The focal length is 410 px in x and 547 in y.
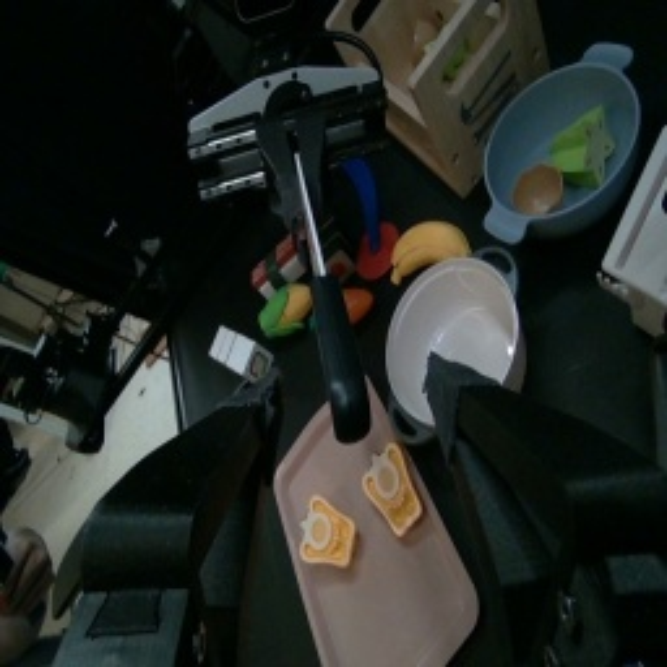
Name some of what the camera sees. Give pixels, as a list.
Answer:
- cleaver [319, 261]

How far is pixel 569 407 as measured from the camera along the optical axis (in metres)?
0.344
